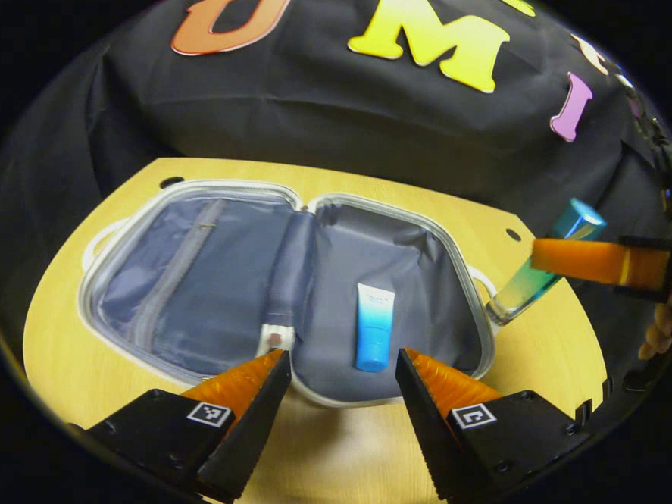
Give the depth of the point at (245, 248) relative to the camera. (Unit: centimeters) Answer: 24.5 centimetres
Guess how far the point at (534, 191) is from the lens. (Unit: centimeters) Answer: 54.5 centimetres
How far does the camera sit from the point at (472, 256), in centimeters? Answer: 42.2 centimetres
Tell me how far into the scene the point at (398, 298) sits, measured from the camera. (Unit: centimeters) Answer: 29.1 centimetres
